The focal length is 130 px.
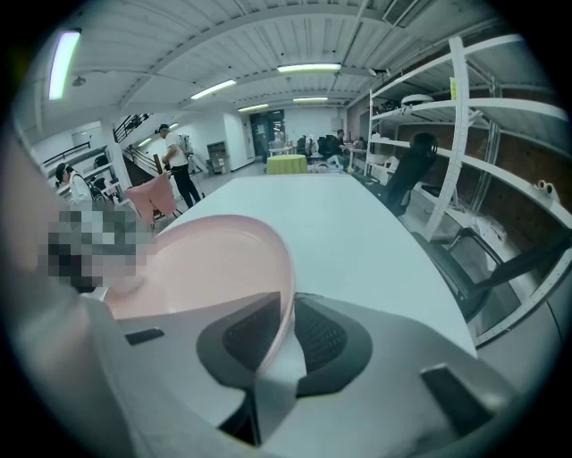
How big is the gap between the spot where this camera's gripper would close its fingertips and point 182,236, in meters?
0.148

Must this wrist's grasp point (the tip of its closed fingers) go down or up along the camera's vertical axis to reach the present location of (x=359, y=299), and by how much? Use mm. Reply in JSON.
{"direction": "down", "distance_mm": 41}

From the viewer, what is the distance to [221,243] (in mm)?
158

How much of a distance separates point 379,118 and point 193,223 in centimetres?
288.5

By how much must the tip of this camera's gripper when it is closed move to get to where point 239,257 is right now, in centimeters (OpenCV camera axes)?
(-4.7, -1.7, 4.2)

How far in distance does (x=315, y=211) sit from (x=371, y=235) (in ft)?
0.463

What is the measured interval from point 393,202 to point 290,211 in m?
1.222

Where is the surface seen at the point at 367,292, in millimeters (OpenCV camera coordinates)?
(108, 88, 153)

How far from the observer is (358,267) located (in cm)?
18.7

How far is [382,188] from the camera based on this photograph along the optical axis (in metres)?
1.407

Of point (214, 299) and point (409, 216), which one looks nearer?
point (214, 299)

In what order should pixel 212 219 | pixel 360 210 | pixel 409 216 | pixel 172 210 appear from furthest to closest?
pixel 172 210 → pixel 409 216 → pixel 360 210 → pixel 212 219

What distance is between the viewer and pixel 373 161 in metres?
2.135

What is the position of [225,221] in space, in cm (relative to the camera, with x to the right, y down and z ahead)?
(-7.8, -0.5, 16.6)

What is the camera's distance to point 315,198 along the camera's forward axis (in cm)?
39.6

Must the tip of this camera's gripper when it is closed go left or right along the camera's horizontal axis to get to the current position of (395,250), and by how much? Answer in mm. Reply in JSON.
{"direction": "right", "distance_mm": 203}

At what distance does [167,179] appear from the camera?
1.464 m

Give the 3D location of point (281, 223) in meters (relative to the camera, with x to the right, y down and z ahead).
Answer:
(-0.011, -0.005, 0.303)

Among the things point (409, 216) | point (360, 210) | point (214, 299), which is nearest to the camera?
point (214, 299)

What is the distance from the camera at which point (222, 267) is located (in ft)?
0.475

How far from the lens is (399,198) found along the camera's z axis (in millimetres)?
1005

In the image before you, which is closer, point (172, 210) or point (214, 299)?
point (214, 299)

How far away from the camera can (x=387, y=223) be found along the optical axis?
0.266 m

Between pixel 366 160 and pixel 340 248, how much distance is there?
2980 mm

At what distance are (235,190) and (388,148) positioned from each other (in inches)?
138.28

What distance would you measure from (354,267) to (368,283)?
0.033 metres

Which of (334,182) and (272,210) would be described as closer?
(272,210)
